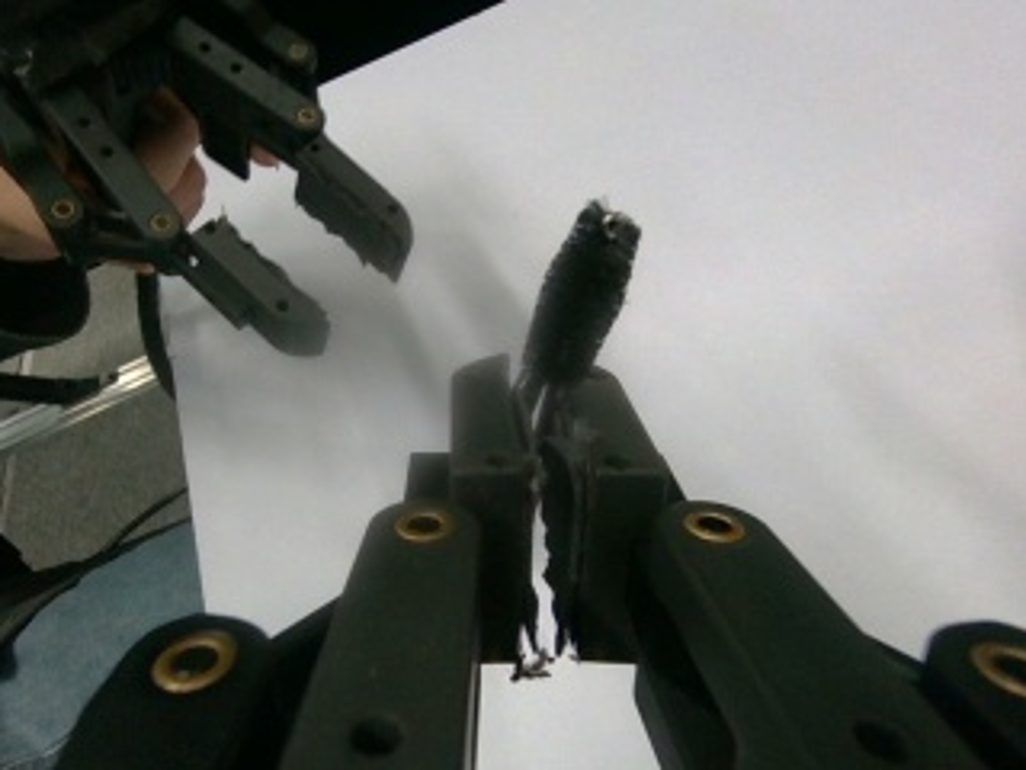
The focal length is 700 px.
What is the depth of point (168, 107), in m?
0.227
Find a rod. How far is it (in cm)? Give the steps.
Location: (581, 290)
Edge pixels: (536, 305), (605, 339)
Apparent size = √((605 - 536)² + (339 - 305)²) = 77 px
Actual size ≈ 1.0 cm
Depth = focal length × actual size / apparent size = 700 × 1.0 / 77 = 9.1 cm
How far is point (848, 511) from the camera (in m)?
0.201
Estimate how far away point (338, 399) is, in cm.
28.9
